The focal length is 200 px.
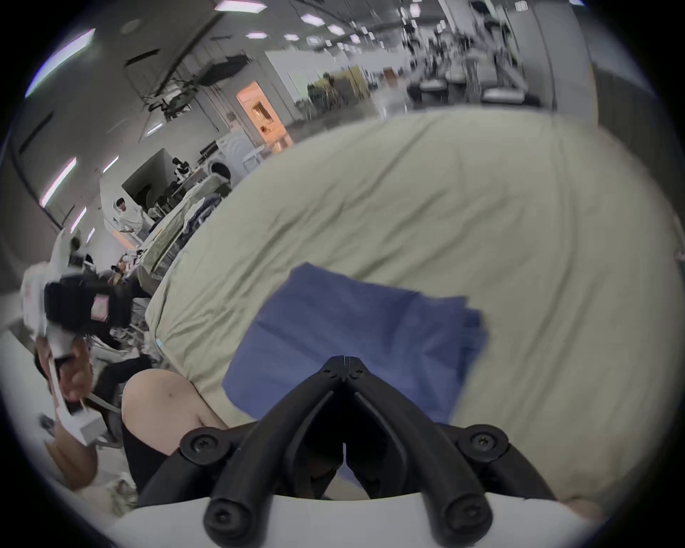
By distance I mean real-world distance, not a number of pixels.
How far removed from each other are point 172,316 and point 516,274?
69.2 cm

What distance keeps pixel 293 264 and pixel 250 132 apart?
8769 millimetres

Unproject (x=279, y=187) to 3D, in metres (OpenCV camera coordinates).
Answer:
(-0.198, -0.277, 0.591)

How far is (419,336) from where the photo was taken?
0.522 feet

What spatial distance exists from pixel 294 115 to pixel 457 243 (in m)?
7.93

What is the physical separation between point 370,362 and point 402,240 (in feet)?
0.51

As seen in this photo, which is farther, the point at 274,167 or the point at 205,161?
the point at 205,161

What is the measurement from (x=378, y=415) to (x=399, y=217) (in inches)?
10.53

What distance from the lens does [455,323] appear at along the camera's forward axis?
0.15m

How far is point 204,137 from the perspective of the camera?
5.07 meters

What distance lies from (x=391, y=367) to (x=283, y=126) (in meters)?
8.52

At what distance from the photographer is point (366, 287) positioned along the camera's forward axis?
0.733 feet

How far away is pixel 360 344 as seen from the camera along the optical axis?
0.597 feet

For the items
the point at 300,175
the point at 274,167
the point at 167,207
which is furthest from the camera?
the point at 167,207

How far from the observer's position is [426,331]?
0.522 feet

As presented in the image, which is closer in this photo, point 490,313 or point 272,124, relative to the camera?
point 490,313

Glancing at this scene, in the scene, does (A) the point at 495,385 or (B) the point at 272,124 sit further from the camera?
(B) the point at 272,124

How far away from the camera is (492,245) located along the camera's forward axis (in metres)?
0.19

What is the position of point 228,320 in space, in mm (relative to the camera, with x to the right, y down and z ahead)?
(-190, 77, 301)

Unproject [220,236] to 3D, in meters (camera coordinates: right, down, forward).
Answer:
(-0.385, -0.119, 0.562)

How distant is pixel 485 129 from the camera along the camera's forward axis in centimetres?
38.0

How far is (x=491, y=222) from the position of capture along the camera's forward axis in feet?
0.69

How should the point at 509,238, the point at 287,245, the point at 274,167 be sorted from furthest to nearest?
the point at 274,167
the point at 287,245
the point at 509,238
